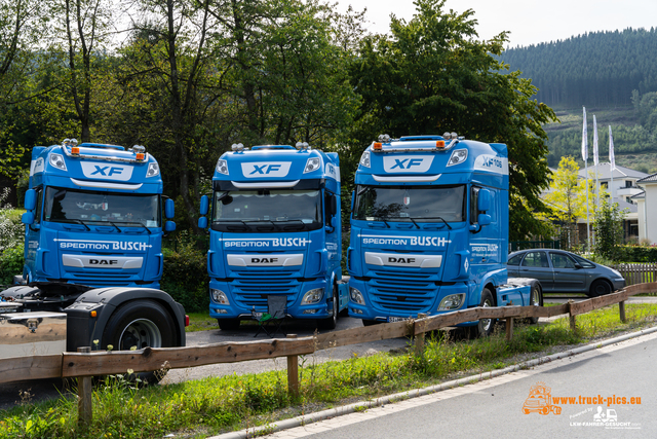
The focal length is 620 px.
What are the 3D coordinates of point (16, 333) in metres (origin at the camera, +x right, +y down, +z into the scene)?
(-3.21, 1.17, 6.39)

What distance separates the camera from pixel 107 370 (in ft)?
17.9

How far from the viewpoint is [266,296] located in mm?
11820

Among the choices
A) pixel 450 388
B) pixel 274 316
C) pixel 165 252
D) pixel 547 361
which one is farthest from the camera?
pixel 165 252

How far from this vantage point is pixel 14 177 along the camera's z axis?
87.0ft

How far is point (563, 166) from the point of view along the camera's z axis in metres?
55.9

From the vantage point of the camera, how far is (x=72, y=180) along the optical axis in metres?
11.9

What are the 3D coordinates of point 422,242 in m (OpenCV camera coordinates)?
(1.62, 0.39, 10.72)

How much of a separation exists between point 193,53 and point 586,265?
1562 cm

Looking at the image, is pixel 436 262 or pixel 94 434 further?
pixel 436 262

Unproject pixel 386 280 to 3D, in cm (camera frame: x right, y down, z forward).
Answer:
(103, 108, 1106)

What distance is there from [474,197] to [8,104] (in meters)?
19.4

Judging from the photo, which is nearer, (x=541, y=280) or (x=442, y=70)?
(x=541, y=280)

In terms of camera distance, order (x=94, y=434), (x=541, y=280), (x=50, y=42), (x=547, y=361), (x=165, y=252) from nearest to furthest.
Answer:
(x=94, y=434)
(x=547, y=361)
(x=165, y=252)
(x=541, y=280)
(x=50, y=42)

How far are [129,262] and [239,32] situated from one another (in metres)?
11.3

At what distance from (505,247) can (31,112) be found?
81.0 feet

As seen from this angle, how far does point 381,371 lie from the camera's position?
771 centimetres

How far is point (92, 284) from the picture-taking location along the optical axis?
38.4ft

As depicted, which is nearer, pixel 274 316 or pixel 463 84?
pixel 274 316

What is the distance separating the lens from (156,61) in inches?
950

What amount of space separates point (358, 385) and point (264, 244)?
4845 millimetres

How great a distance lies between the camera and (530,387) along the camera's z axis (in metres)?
7.60

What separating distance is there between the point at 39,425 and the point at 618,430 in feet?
16.6
